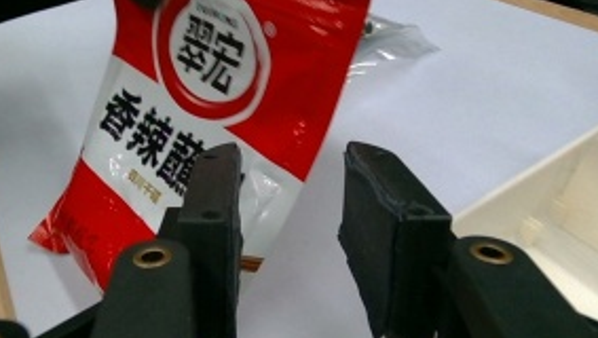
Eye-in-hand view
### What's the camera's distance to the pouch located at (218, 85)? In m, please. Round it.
0.20

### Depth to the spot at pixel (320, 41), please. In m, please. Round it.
0.17

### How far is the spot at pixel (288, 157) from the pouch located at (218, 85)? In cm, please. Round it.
5

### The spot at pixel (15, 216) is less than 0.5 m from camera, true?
yes

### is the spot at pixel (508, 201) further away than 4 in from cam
yes

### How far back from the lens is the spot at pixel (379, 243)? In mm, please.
82

